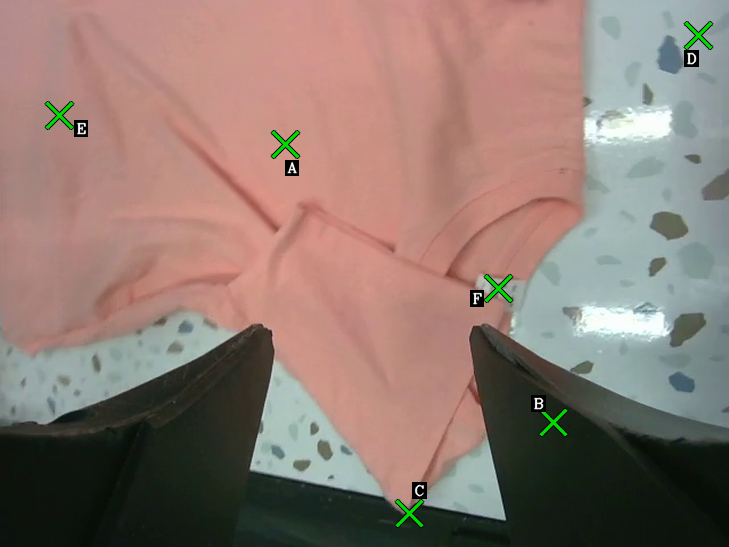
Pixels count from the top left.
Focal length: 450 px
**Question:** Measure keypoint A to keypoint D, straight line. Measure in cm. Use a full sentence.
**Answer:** Keypoint D lies at a distance from keypoint A of about 27.3 cm.

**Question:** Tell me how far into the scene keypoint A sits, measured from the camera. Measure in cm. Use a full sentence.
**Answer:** The camera sees keypoint A at a depth of 35.0 cm.

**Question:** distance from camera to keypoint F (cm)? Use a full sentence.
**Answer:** From the lens, keypoint F is about 31.5 cm away.

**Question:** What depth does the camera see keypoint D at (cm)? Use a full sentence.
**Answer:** The camera sees keypoint D at a depth of 25.1 cm.

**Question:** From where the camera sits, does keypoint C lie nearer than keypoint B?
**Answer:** no

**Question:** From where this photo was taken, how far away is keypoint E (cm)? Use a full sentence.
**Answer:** From the lens, keypoint E is about 42.3 cm away.

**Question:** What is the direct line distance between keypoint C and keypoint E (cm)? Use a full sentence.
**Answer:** From keypoint C to keypoint E it is 48.6 cm.

